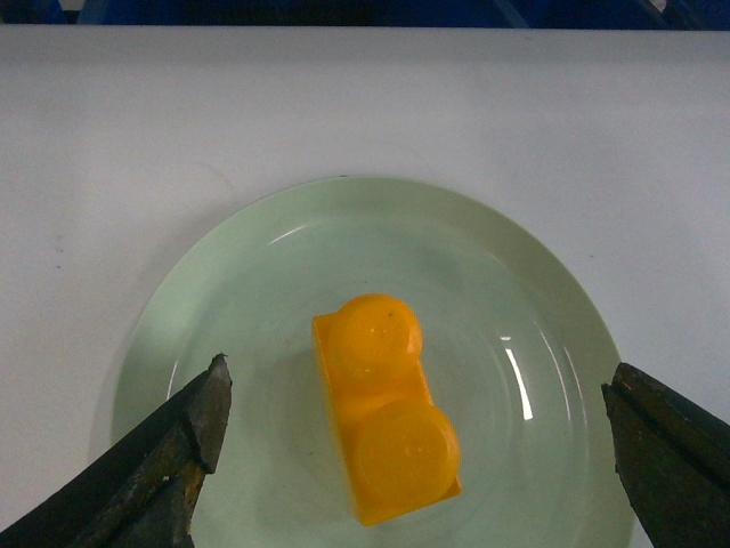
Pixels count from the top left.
[request] Could you work out how far sideways the hand has to go to line up with the pale green plate in cm? Answer in JSON. Count right as positive.
[reply] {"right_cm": -5.7}
[request] In a straight line, how far is the orange-yellow block from the fingertips in cm? Answer in JSON.
[reply] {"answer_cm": 2.8}
[request] Let me know the depth of the pale green plate. I need it in cm. Answer in JSON.
[reply] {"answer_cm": 18.4}
